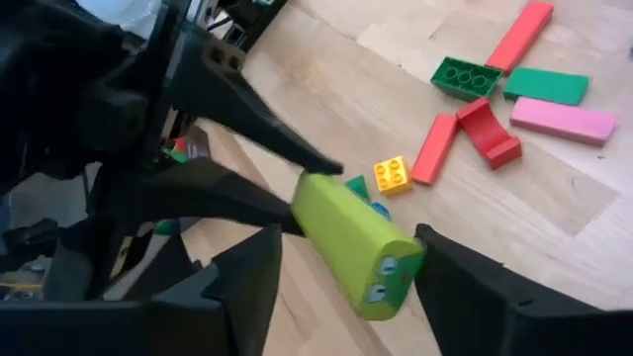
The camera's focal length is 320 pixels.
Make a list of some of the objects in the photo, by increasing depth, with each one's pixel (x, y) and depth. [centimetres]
pink rectangular block: [577, 124]; 26.9 cm
red curved block: [498, 148]; 28.2 cm
green rectangular block: [544, 85]; 29.2 cm
red rectangular block: [512, 47]; 31.9 cm
dark green toy brick: [466, 81]; 32.6 cm
red rectangular block: [435, 147]; 33.1 cm
yellow toy brick: [392, 176]; 34.3 cm
dark green toy brick: [357, 185]; 37.5 cm

